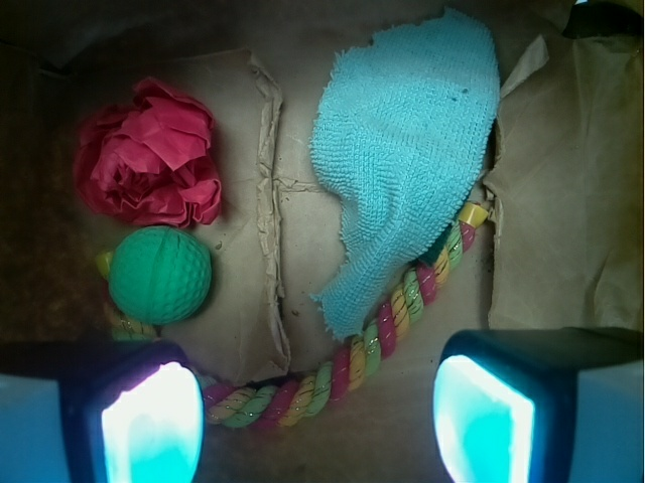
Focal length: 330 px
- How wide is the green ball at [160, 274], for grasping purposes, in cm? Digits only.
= 4.1
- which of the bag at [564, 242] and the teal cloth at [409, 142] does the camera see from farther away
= bag
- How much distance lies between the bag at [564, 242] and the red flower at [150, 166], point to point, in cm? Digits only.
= 19.2
